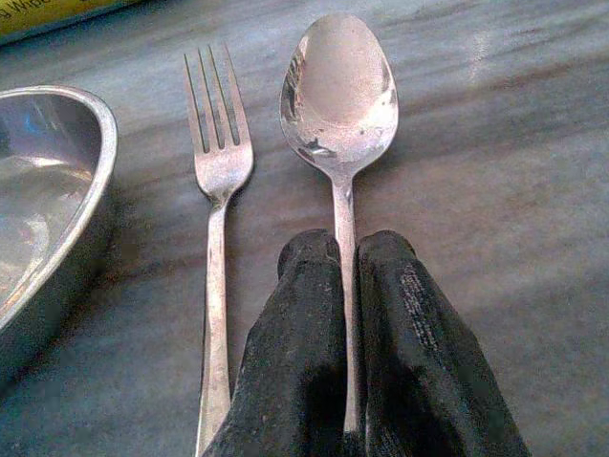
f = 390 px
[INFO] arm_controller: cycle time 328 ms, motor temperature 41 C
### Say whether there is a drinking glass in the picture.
No, there is no drinking glass in view.

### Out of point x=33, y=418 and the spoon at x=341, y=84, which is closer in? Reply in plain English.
Of the spoon at x=341, y=84 and point x=33, y=418, the one nearer the lens is point x=33, y=418.

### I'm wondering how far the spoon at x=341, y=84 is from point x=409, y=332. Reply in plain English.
distance from point x=409, y=332 to the spoon at x=341, y=84 is roughly 10.0 cm

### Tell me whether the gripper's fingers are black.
Yes, they are.

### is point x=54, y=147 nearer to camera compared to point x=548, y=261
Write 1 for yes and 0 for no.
0

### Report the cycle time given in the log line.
The cycle time is 328 ms.

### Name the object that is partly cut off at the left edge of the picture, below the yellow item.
A round metal dish

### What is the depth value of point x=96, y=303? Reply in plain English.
Point x=96, y=303 appears at a camera distance of 11.9 cm.

